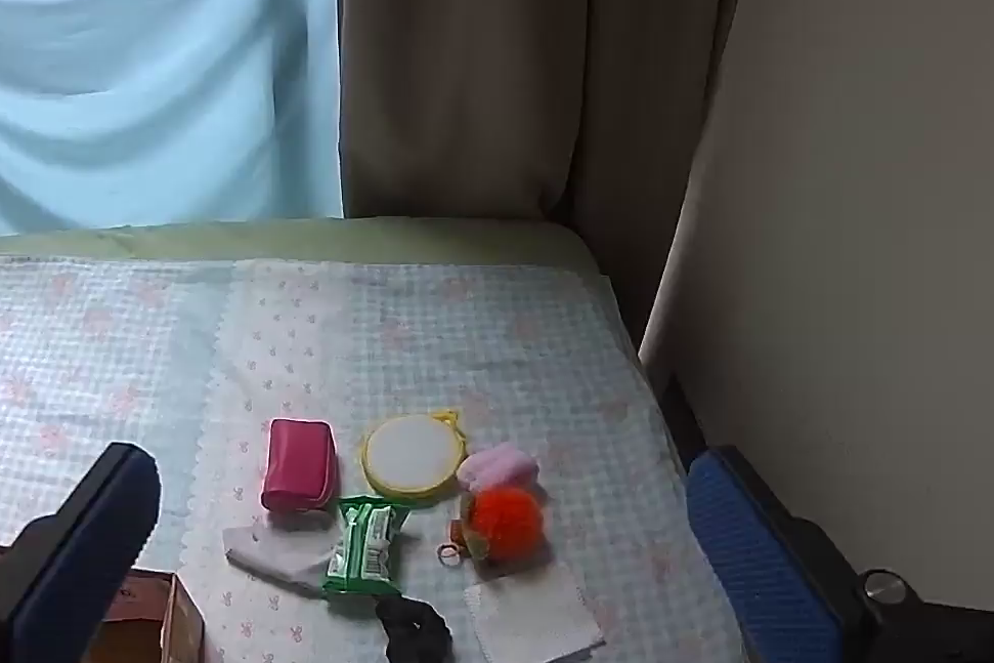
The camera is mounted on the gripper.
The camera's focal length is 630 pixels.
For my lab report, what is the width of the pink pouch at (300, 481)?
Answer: Edge to edge, the pink pouch at (300, 481) spans 2.7 inches.
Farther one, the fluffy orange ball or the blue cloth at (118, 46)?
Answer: For the fluffy orange ball versus the blue cloth at (118, 46), the deeper object is the blue cloth.
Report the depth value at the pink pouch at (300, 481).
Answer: The distance between the lens and the pink pouch at (300, 481) is 23.6 inches.
